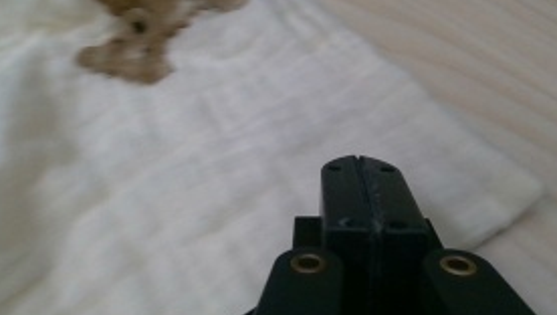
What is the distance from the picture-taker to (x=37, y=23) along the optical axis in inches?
7.28

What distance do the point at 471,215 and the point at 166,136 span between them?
101 mm

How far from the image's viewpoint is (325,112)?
0.15 metres

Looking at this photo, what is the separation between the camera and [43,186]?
14.9 cm

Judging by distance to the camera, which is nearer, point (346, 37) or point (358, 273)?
point (358, 273)

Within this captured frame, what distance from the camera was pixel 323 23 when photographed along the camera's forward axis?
0.545ft

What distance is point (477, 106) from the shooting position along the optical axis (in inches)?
5.58

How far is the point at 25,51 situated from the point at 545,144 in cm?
19.2

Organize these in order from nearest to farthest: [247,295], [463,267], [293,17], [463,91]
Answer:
[463,267], [247,295], [463,91], [293,17]

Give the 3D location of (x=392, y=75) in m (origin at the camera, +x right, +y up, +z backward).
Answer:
(0.040, 0.029, -0.151)

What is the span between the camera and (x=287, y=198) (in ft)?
0.44

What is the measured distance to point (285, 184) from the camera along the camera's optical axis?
0.14 meters

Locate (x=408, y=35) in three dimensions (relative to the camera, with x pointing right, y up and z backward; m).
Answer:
(0.048, 0.045, -0.159)

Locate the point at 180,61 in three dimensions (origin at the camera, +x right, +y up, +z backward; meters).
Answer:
(-0.036, 0.036, -0.166)

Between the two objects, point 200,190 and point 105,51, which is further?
point 105,51

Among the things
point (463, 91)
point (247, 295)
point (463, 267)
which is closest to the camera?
point (463, 267)

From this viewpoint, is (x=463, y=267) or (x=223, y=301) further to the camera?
(x=223, y=301)

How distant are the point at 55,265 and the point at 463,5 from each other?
16.6 cm

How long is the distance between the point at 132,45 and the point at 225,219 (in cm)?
8.1

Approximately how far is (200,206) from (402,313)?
7.8cm

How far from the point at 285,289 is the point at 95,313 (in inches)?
3.32

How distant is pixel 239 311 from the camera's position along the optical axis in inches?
4.79

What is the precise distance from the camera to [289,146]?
0.14 m
